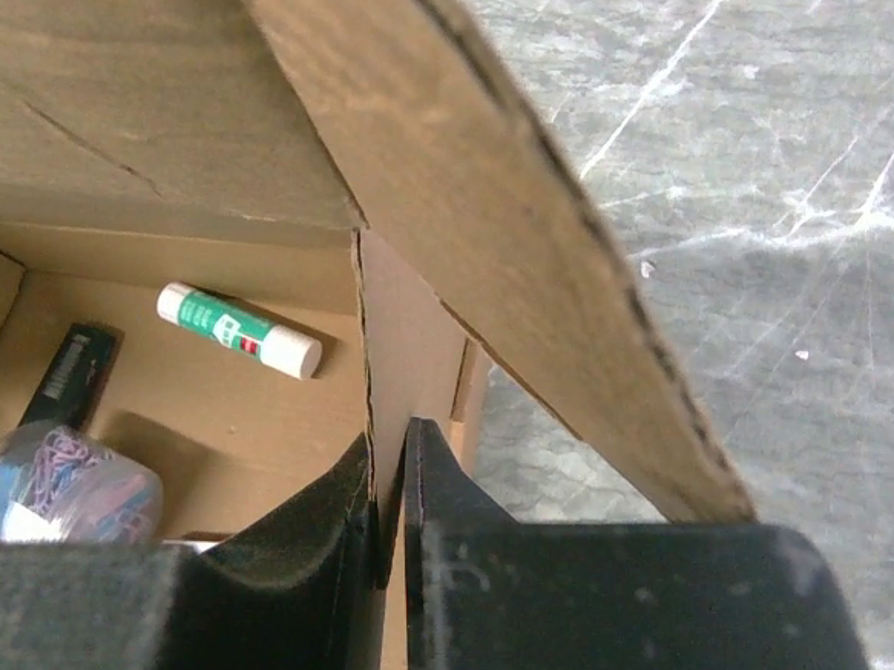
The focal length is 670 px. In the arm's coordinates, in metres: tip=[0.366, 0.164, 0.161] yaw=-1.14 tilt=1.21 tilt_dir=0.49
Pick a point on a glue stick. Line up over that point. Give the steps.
Glue stick: pixel (289, 351)
Where the gripper would land: (468, 503)
Gap right in the image ≈ -0.078 m
Gap up in the image ≈ 0.065 m
Image right, in the arm's axes = (cos(yaw), sin(yaw)) = (cos(-1.14), sin(-1.14)) = (0.418, -0.909)
Image up, in the arm's axes = (-sin(yaw), cos(yaw)) = (0.909, 0.418)
Move = gap right × image right + gap up × image up = -0.078 × (0.418, -0.909) + 0.065 × (0.909, 0.418) = (0.026, 0.098) m
Target = tip + move = (0.366, 0.164) + (0.026, 0.098) = (0.392, 0.262) m
Distance to move = √(0.026² + 0.098²) = 0.101 m
Lined up to begin with (within 0.02 m)? 0.101 ≥ 0.02, so no
